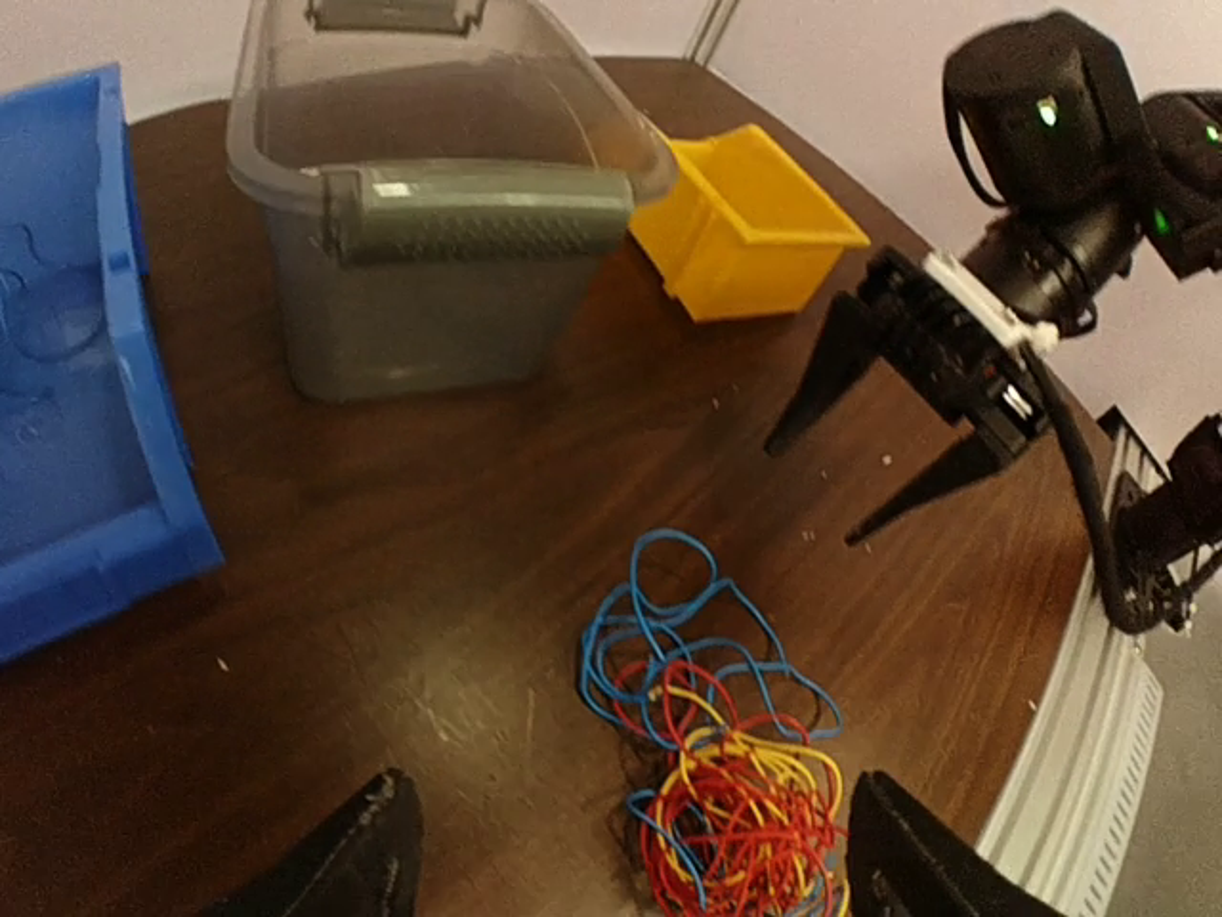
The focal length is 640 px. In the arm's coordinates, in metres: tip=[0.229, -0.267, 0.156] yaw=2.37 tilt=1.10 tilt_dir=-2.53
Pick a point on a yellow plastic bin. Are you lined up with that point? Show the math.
Yellow plastic bin: at (745, 239)
Spot straight below the gripper: (499, 849)
Error right in the image: about 0.084 m
Error up in the image: about 0.289 m
Image right, in the arm's axes = (cos(yaw), sin(yaw)) = (cos(2.37), sin(2.37)) = (-0.717, 0.697)
Image up, in the arm's axes = (-sin(yaw), cos(yaw)) = (-0.697, -0.717)
Move = error right * image right + error up * image up = 0.084 * (-0.717, 0.697) + 0.289 * (-0.697, -0.717) = (-0.262, -0.149) m
New position = tip + move = (0.229, -0.267) + (-0.262, -0.149) = (-0.033, -0.416) m
Distance to move = sqrt((-0.262)^2 + (-0.149)^2) = 0.301 m
Lined up (within 0.02 m)? 0.301 >= 0.02, so no
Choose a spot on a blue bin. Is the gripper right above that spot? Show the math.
Blue bin: at (104, 526)
Spot straight below the gripper: (499, 849)
Error right in the image: about -0.148 m
Error up in the image: about 0.066 m
Image right, in the arm's axes = (cos(yaw), sin(yaw)) = (cos(2.37), sin(2.37)) = (-0.717, 0.697)
Image up, in the arm's axes = (-sin(yaw), cos(yaw)) = (-0.697, -0.717)
Move = error right * image right + error up * image up = -0.148 * (-0.717, 0.697) + 0.066 * (-0.697, -0.717) = (0.060, -0.150) m
New position = tip + move = (0.229, -0.267) + (0.060, -0.150) = (0.289, -0.417) m
Distance to move = sqrt(0.060^2 + (-0.150)^2) = 0.162 m
Lined up (within 0.02 m)? 0.162 >= 0.02, so no
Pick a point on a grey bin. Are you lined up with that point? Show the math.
Grey bin: at (447, 167)
Spot straight below the gripper: (499, 849)
Error right in the image: about -0.061 m
Error up in the image: about 0.163 m
Image right, in the arm's axes = (cos(yaw), sin(yaw)) = (cos(2.37), sin(2.37)) = (-0.717, 0.697)
Image up, in the arm's axes = (-sin(yaw), cos(yaw)) = (-0.697, -0.717)
Move = error right * image right + error up * image up = -0.061 * (-0.717, 0.697) + 0.163 * (-0.697, -0.717) = (-0.070, -0.159) m
New position = tip + move = (0.229, -0.267) + (-0.070, -0.159) = (0.159, -0.426) m
Distance to move = sqrt((-0.070)^2 + (-0.159)^2) = 0.174 m
Lined up (within 0.02 m)? 0.174 >= 0.02, so no
